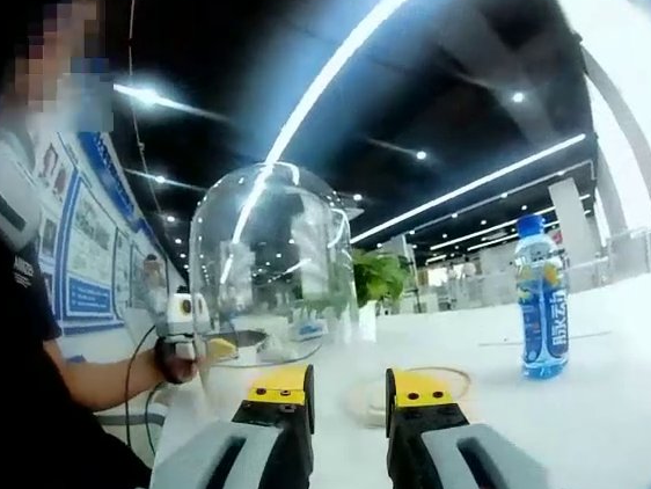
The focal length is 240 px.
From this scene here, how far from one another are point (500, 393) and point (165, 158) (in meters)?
3.76

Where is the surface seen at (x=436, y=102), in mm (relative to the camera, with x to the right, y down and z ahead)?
(1239, -1670, 2302)

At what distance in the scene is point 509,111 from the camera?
2182 mm

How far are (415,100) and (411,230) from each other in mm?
3357

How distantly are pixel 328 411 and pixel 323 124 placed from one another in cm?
293.5

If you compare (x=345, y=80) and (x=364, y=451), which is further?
(x=345, y=80)

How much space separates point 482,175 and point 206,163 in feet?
14.33

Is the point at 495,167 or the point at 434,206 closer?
the point at 495,167

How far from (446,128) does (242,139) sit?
2.59 metres

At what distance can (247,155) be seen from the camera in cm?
299.0

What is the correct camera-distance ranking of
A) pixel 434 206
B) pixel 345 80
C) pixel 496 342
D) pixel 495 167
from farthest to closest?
pixel 434 206 > pixel 495 167 > pixel 345 80 > pixel 496 342

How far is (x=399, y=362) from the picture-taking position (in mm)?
460

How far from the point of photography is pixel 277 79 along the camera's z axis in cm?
199.7

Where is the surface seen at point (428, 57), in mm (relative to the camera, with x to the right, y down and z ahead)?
(950, -1872, 1751)

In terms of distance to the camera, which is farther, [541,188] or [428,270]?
[428,270]

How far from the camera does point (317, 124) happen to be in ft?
8.79

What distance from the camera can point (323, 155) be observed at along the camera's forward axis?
320.9 cm

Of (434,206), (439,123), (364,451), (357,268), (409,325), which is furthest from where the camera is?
(434,206)

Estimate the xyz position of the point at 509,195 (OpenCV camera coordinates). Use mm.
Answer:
(3717, -1046, 3937)

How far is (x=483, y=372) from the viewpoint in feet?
0.91

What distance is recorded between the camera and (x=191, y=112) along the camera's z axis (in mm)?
2172

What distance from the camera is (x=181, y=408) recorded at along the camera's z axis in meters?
0.26

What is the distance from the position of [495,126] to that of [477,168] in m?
0.95
